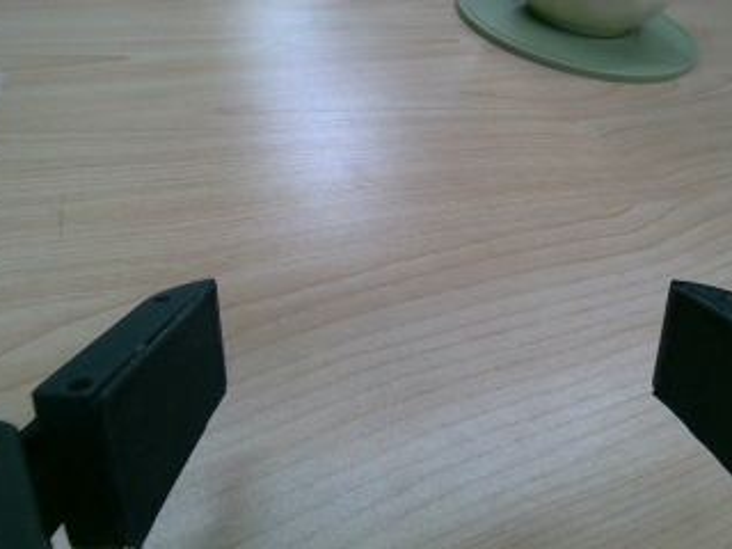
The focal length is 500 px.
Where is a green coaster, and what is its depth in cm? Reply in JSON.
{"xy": [650, 56], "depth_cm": 29.9}
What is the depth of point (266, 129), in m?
0.205
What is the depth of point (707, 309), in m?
0.083
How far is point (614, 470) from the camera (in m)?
0.127
